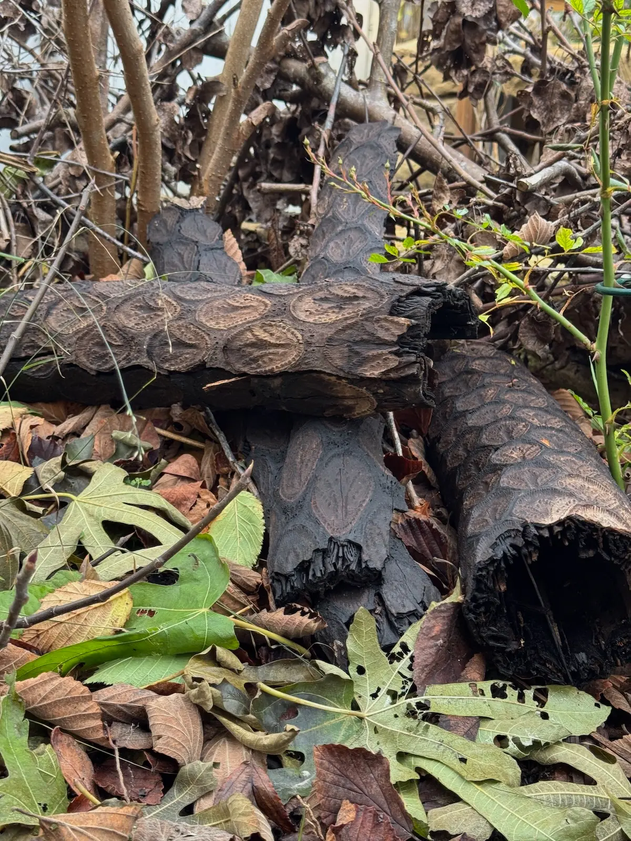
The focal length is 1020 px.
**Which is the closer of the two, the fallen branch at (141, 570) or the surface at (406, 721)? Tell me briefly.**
The fallen branch at (141, 570), it seems.

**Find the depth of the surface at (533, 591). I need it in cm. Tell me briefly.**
88.9 centimetres from the camera.

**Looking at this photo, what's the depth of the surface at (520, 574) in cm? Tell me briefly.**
It's about 89.4 centimetres away.

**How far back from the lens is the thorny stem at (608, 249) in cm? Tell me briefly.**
Close to 84.7 centimetres.

